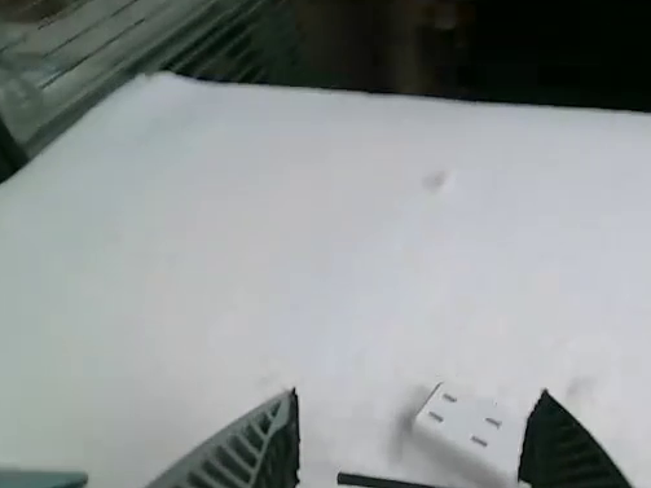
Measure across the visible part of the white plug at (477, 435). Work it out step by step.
Actual size ~ 3.2 cm
Edge pixels: (455, 468), (498, 405)
Apparent size = sqrt((498 - 455)**2 + (468 - 405)**2) = 76 px
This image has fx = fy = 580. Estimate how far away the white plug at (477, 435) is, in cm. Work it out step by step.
Distance = focal length * actual size / apparent size = 580 * 3.2 / 76 = 24.4 cm
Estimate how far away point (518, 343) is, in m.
0.296
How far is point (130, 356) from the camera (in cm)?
32.2
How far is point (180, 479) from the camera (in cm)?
9.4
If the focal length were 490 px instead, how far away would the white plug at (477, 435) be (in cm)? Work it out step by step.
Distance = focal length * actual size / apparent size = 490 * 3.2 / 76 = 20.6 cm
